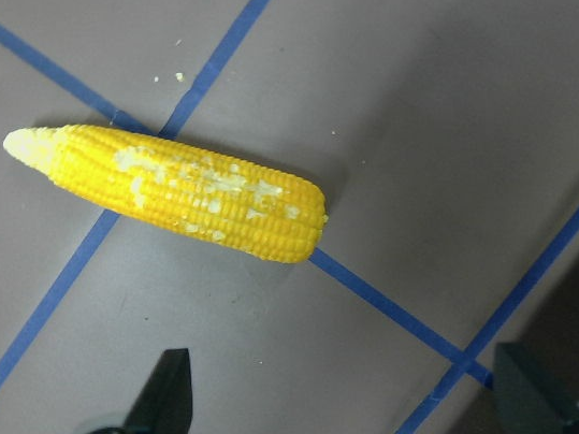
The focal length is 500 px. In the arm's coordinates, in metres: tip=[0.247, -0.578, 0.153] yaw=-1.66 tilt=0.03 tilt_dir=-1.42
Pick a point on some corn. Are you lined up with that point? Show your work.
Corn: pixel (197, 192)
Going straight down, the gripper lands at: (314, 242)
Gap right in the image ≈ -0.064 m
Gap up in the image ≈ 0.039 m
Image right, in the arm's axes = (cos(yaw), sin(yaw)) = (cos(-1.66), sin(-1.66)) = (-0.089, -0.996)
Image up, in the arm's axes = (-sin(yaw), cos(yaw)) = (0.996, -0.089)
Move = gap right · image right + gap up · image up = -0.064 · (-0.089, -0.996) + 0.039 · (0.996, -0.089) = (0.045, 0.060) m
Target = tip + move = (0.247, -0.578) + (0.045, 0.060) = (0.292, -0.518) m
Length of the move = √(0.045² + 0.060²) = 0.075 m
Lined up (within 0.02 m)? 0.075 ≥ 0.02, so no
